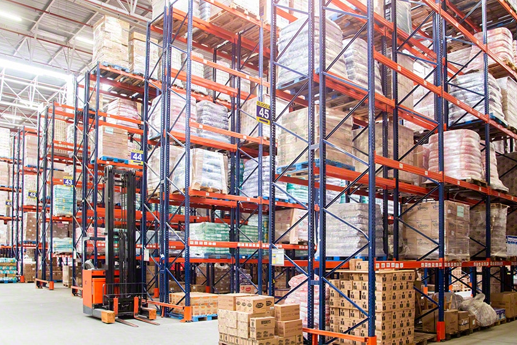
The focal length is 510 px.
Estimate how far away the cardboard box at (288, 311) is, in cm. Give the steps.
Endpoints: (274, 312), (299, 312)
True span ≈ 35.5 cm
Span in pixels = 299 − 274 = 25 px
Depth = focal length × true span / span in pixels = 510 × 35.5 / 25 = 724.2 cm
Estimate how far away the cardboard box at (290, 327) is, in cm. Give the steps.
Endpoints: (275, 329), (302, 327)
True span ≈ 37.4 cm
Span in pixels = √((302 − 275)² + (329 − 327)²) = 27 px
Depth = focal length × true span / span in pixels = 510 × 37.4 / 27 = 706.4 cm
